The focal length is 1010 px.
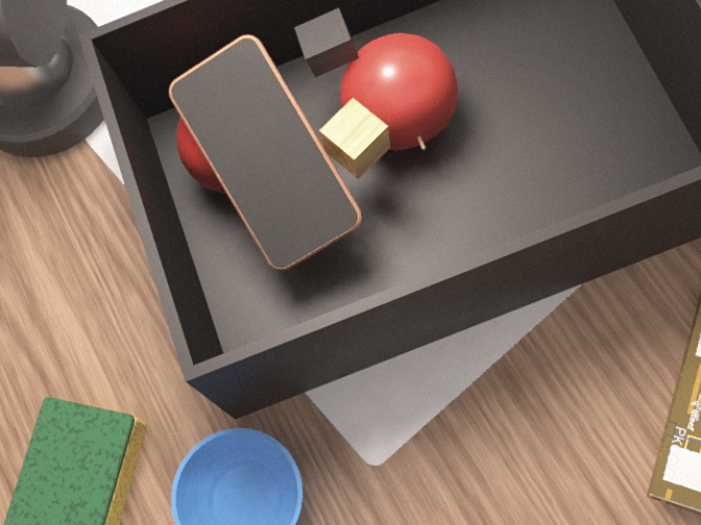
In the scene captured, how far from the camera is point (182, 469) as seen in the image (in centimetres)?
66.5

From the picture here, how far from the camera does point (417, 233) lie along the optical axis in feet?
2.38

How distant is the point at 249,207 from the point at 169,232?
0.06m

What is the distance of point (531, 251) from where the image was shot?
597 millimetres

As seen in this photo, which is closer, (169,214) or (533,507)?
(533,507)

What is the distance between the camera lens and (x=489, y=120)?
29.40 inches

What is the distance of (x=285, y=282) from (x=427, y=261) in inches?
4.06

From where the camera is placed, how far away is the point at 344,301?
2.346 feet

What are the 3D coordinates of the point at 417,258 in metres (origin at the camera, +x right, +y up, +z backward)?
(0.048, 0.003, -0.718)

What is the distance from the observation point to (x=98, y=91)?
26.15 inches

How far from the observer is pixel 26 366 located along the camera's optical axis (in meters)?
0.74

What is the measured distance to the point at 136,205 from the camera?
0.63 m

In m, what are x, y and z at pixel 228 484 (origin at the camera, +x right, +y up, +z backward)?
(-0.083, -0.152, -0.683)

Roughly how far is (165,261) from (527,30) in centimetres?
33.5

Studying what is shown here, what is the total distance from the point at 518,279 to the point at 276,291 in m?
0.18
